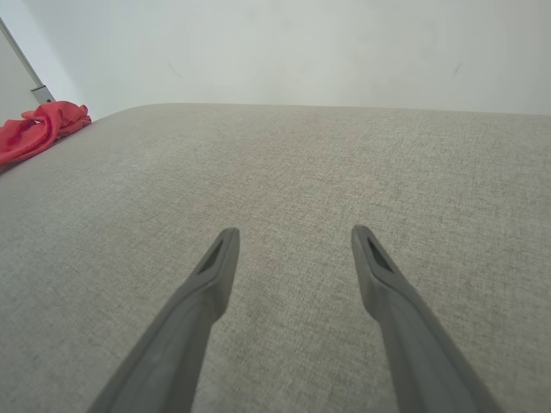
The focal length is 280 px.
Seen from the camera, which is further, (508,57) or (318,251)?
(508,57)

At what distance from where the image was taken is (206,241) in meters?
0.153

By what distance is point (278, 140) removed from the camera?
0.780ft

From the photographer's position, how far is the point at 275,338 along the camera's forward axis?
101mm

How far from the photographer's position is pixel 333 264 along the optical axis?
0.394ft

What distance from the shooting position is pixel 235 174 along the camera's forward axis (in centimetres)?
20.3

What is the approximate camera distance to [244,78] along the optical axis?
0.569 meters

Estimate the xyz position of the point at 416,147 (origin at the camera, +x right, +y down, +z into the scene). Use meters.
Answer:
(0.097, -0.041, 0.185)

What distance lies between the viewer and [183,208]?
0.183m

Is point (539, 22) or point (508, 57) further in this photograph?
point (508, 57)

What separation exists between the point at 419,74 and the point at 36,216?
18.30 inches

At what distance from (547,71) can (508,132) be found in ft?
0.759

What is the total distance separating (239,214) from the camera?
16.5 centimetres

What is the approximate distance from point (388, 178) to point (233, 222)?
3.69 inches

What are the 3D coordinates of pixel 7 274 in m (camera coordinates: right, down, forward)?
(-0.168, 0.043, 0.182)

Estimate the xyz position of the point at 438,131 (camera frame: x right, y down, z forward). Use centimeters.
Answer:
(12.2, -5.7, 20.1)

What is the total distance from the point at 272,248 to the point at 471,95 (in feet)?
1.290

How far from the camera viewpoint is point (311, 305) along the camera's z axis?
10.7 cm

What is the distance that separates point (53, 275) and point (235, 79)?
51.1cm

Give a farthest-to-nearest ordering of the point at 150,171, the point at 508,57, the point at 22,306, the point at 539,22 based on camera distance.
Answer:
the point at 508,57 > the point at 539,22 > the point at 150,171 > the point at 22,306

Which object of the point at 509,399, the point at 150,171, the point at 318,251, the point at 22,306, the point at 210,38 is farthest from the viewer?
the point at 210,38

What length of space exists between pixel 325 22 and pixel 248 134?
11.25 inches

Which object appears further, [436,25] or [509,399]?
[436,25]
